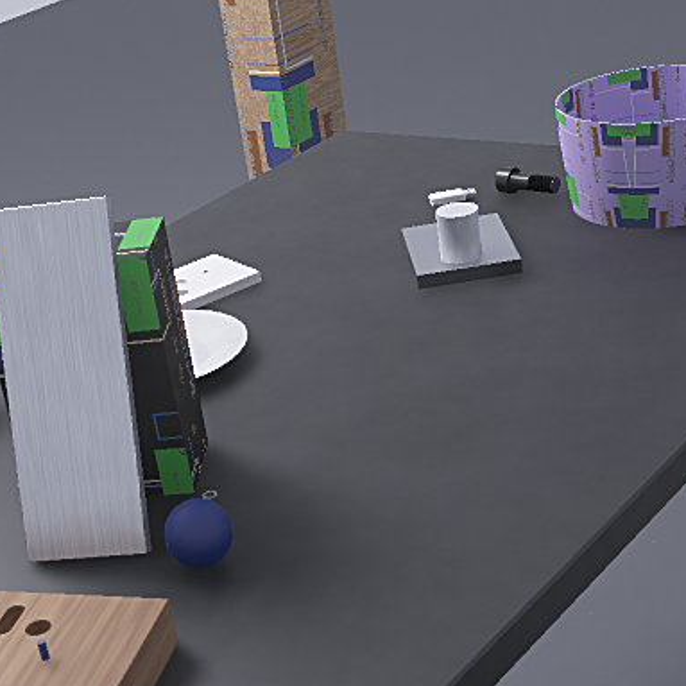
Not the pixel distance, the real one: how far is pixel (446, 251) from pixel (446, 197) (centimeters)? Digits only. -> 18.2
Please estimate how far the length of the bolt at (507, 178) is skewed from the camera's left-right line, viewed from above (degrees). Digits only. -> 39
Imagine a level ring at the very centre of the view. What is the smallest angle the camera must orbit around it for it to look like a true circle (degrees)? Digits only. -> 65
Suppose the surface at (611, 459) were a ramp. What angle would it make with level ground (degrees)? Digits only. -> 0
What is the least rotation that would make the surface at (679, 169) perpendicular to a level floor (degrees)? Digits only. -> 6
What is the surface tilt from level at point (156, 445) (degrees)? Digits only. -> 90
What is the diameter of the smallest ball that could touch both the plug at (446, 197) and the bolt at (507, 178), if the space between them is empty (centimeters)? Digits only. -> 1.9
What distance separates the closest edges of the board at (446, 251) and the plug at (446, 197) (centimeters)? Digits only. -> 7.9
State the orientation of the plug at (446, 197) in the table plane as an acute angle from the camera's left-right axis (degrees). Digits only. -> 7
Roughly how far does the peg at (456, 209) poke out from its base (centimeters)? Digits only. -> 4.2
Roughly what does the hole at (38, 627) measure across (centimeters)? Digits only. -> 1.5
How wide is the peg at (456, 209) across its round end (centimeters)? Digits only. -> 3.5
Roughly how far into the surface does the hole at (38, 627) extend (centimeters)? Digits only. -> 0.8
